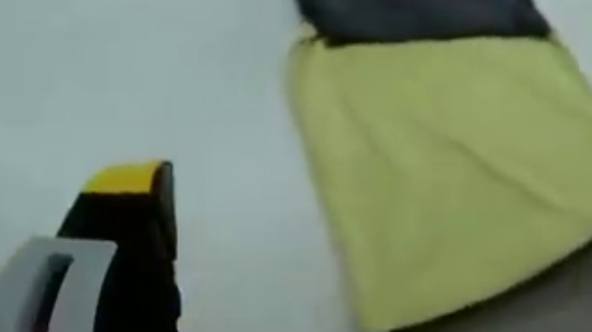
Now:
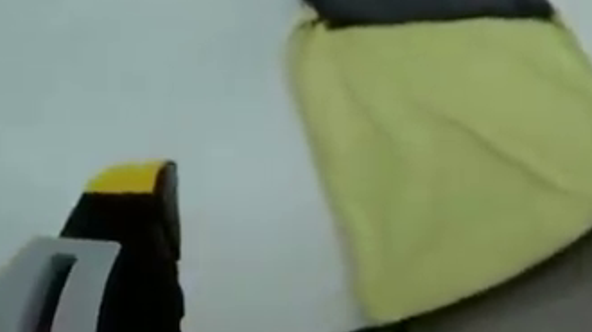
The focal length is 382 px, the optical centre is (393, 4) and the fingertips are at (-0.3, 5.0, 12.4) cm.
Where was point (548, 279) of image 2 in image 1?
[545, 291]
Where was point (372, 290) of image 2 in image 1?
[367, 300]
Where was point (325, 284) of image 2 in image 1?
[320, 293]
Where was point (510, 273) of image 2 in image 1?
[507, 285]
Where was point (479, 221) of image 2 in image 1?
[476, 235]
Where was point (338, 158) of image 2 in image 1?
[335, 174]
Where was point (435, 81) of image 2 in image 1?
[432, 99]
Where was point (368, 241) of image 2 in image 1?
[364, 253]
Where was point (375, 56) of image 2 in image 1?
[374, 74]
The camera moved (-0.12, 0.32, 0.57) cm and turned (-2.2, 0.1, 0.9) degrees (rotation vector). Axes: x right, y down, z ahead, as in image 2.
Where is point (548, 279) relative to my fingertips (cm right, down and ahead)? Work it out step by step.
Same point in image 1: (545, 291)
Lens distortion: too large to triangulate
Estimated depth ≈ 21.7 cm
Right of the camera ≈ 11.8 cm
Down from the camera ≈ 20.9 cm
From the fingertips = (right, down, depth) − fingertips = (11.8, 20.9, 21.7) − (-0.3, 5.0, 12.4) = (12.1, 15.9, 9.3) cm
If I closed now, would that point be between the fingertips? no
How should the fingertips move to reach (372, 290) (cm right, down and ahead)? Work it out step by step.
Same point in image 1: (367, 300)
Lens distortion: too large to triangulate
Estimated depth ≈ 17.6 cm
Right of the camera ≈ -1.2 cm
Down from the camera ≈ 16.7 cm
From the fingertips = (right, down, depth) − fingertips = (-1.2, 16.7, 17.6) − (-0.3, 5.0, 12.4) = (-0.9, 11.7, 5.2) cm
If I closed now, would that point be between the fingertips? no
